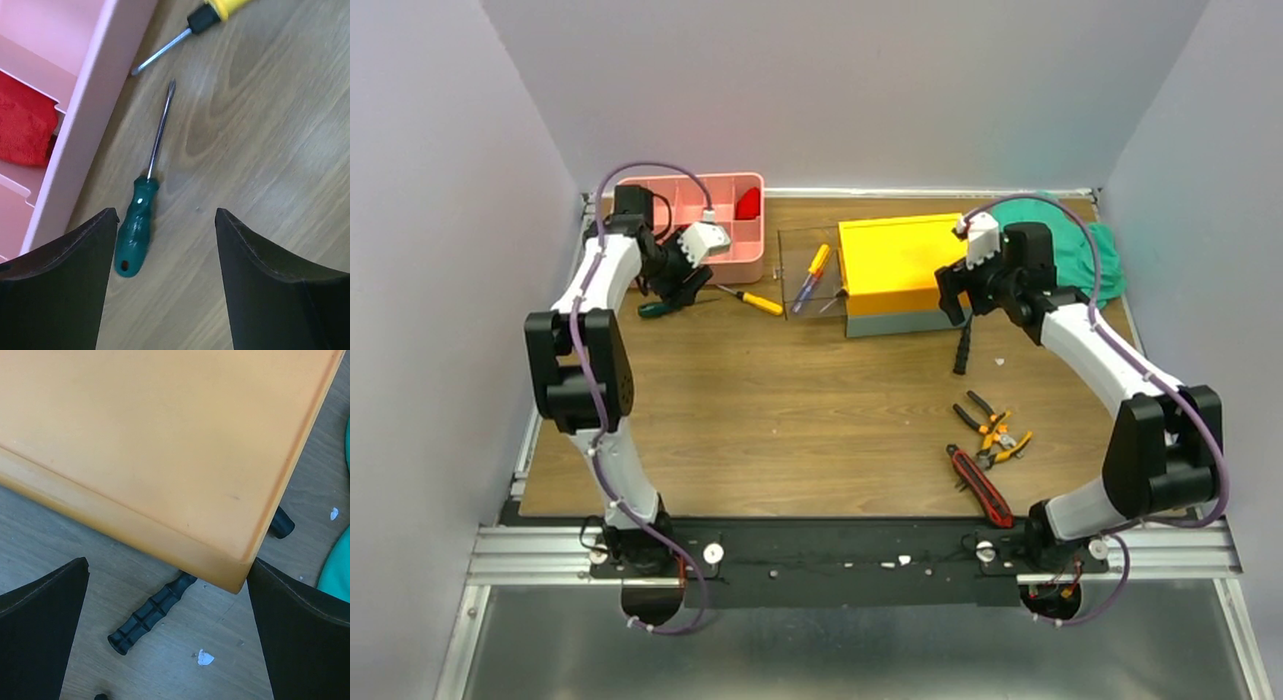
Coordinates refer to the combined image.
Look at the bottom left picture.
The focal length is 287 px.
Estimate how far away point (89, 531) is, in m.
0.27
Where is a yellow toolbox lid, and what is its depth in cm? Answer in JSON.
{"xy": [125, 437], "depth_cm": 13.3}
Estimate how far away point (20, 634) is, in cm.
8.6
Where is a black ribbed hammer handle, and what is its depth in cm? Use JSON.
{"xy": [150, 616], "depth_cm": 26.4}
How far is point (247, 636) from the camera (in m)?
0.28
